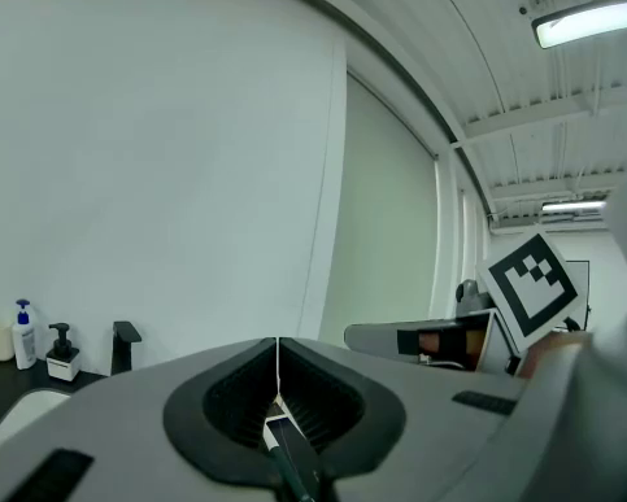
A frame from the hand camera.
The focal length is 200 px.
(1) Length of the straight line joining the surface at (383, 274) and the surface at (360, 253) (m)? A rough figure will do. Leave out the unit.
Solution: 0.26
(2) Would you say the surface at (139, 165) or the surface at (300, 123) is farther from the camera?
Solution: surface at (300, 123)
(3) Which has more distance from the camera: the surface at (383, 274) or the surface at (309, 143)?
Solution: surface at (383, 274)
